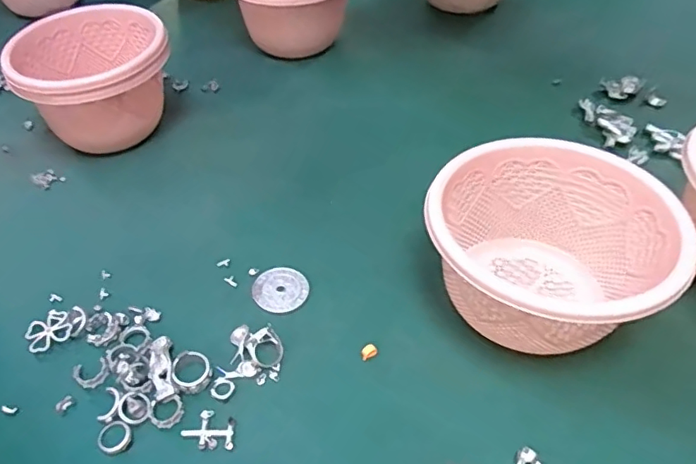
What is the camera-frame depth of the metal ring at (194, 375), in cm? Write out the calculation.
Edge pixels: (191, 350), (191, 394)
Real size across the line of sight ≈ 3.0 cm
Size in pixels = 394 - 350 = 44 px
Focal length ≈ 550 px
Distance = focal length · real size / size in pixels = 550 · 3.0 / 44 = 37.5 cm
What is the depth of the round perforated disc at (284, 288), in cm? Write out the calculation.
Edge pixels: (251, 290), (310, 290)
Real size across the line of sight ≈ 4.6 cm
Size in pixels = 310 - 251 = 59 px
Distance = focal length · real size / size in pixels = 550 · 4.6 / 59 = 42.9 cm
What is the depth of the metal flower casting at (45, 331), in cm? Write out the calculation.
Edge pixels: (24, 338), (68, 316)
Real size across the line of sight ≈ 3.7 cm
Size in pixels = √((68 - 24)² + (338 - 316)²) = 49 px
Distance = focal length · real size / size in pixels = 550 · 3.7 / 49 = 41.5 cm
